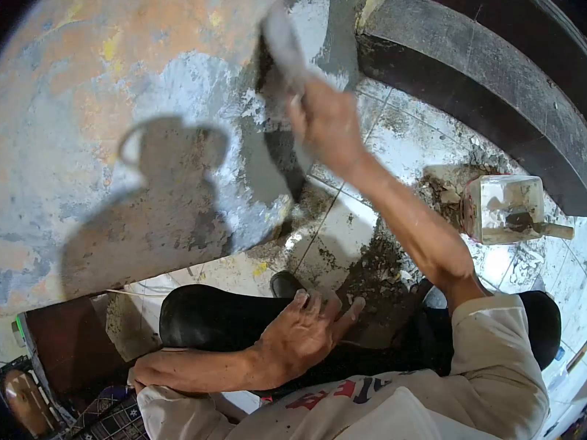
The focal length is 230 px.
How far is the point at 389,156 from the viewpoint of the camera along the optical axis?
566 millimetres

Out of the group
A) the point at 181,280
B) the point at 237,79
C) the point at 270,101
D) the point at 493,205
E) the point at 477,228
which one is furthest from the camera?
the point at 181,280

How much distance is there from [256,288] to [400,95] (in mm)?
751

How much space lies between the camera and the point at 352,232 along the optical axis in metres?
0.60

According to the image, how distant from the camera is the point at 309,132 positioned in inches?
9.34

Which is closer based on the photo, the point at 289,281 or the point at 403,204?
the point at 403,204

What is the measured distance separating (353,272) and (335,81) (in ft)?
1.67

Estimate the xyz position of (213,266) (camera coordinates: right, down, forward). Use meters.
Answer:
(-0.284, 0.163, 0.756)

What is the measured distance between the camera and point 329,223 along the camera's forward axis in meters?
0.62

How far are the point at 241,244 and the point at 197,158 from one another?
10.01 inches

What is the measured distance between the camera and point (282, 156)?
1.482 feet

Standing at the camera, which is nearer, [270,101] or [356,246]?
[270,101]

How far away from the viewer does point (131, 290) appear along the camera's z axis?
0.95 metres

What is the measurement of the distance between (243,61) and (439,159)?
1.836 ft

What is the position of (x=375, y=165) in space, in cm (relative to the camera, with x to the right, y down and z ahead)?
(10.1, -6.9, 26.3)

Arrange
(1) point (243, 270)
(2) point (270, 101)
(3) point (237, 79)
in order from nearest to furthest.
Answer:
(3) point (237, 79)
(2) point (270, 101)
(1) point (243, 270)

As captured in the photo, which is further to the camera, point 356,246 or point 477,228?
point 356,246

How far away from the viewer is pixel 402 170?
554 millimetres

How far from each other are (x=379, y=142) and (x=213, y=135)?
1.587 ft

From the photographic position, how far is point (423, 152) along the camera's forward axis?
53.2 centimetres

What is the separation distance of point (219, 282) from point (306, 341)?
578 mm

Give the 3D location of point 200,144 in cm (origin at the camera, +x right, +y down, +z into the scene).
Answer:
(-10.5, -8.5, 23.1)

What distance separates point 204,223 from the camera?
31.6 cm
